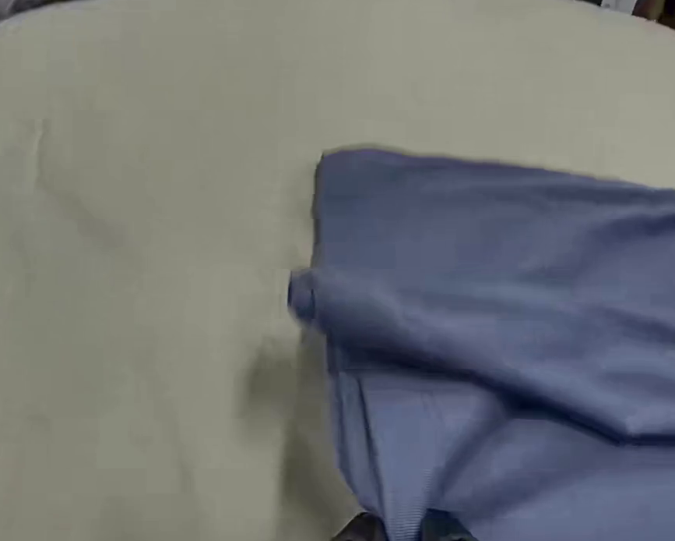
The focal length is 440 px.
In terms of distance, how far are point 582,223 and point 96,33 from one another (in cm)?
62.5

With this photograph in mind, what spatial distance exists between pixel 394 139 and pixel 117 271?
0.697ft

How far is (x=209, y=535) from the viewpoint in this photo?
0.160 meters

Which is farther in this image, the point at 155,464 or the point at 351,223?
the point at 351,223

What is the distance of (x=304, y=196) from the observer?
0.916 ft

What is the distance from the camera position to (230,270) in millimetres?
240

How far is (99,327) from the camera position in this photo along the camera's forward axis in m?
0.216

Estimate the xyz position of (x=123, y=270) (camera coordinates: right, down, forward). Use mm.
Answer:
(-124, -2, 240)

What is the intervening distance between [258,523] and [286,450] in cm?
3.4

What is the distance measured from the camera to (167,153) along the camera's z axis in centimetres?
31.0

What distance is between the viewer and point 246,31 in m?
0.474

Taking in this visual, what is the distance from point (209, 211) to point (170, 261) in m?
0.043

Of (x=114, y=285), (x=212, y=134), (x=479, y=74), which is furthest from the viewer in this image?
(x=479, y=74)

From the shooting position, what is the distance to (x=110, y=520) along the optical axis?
16.0cm

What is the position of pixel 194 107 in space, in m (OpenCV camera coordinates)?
(-0.123, -0.139, 0.354)

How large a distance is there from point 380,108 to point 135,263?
0.742ft

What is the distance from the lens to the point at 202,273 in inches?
9.41

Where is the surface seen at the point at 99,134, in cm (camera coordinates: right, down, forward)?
(-20.0, -11.6, 33.2)

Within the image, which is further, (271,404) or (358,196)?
(358,196)

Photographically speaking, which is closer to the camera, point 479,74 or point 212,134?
point 212,134

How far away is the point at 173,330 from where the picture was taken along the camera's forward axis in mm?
216

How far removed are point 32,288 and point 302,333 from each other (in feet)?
0.562

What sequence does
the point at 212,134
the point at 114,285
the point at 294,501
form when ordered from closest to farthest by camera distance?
the point at 294,501 → the point at 114,285 → the point at 212,134
